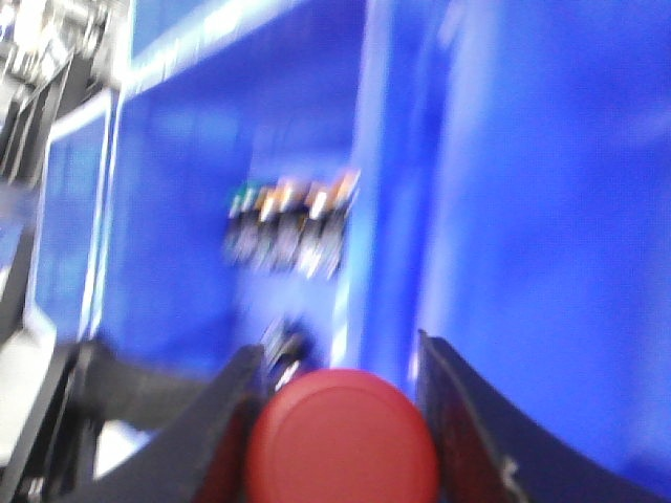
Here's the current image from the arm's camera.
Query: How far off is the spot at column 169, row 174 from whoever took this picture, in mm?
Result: 574
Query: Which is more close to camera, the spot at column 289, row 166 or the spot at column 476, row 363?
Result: spot at column 476, row 363
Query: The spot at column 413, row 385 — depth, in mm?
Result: 218
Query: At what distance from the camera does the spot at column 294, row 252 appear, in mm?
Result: 518
